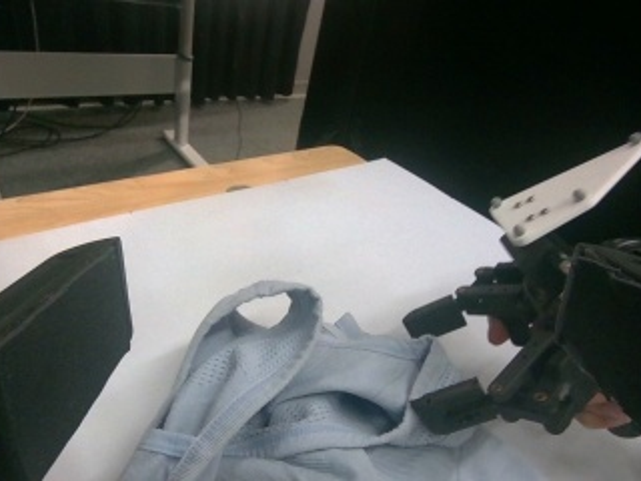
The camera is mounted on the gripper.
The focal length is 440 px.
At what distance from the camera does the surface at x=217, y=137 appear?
Around 82.3in
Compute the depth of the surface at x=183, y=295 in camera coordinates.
Around 13.8in
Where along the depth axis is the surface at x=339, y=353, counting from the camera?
Around 10.4in
